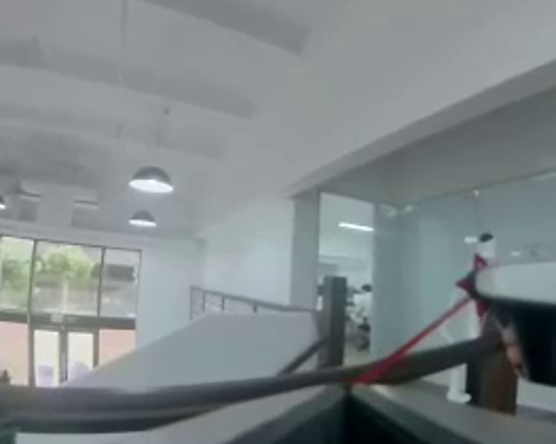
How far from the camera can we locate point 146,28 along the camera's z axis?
3.24 metres

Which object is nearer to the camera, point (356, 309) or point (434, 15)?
point (434, 15)

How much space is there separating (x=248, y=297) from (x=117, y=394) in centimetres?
422.0

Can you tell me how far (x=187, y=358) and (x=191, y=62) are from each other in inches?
135.78

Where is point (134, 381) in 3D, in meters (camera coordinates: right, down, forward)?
(-0.930, 0.988, 1.848)

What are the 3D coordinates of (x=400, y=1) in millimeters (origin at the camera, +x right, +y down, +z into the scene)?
(858, -1674, 2001)

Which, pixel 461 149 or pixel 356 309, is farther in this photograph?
pixel 356 309

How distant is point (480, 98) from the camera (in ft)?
4.67

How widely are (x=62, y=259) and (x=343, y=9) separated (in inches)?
305.26

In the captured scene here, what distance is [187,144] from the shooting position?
5.67 m

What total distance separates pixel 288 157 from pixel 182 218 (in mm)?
5861

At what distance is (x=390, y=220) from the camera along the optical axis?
451.6 cm

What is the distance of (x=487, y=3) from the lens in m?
1.33

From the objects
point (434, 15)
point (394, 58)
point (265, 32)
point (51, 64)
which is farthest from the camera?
point (51, 64)

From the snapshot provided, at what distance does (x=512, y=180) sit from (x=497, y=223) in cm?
52.1

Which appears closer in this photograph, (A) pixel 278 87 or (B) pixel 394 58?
(B) pixel 394 58

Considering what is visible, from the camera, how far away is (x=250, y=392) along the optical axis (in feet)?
2.17

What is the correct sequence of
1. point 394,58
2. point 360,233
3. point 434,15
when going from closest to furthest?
1. point 434,15
2. point 394,58
3. point 360,233

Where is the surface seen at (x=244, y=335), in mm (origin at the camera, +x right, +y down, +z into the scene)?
(-265, 840, 2317)

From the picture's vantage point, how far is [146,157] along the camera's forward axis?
6.08 m

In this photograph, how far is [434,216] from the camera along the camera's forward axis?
3996 millimetres

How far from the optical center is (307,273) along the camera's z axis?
374.8cm

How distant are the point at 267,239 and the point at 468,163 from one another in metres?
2.78
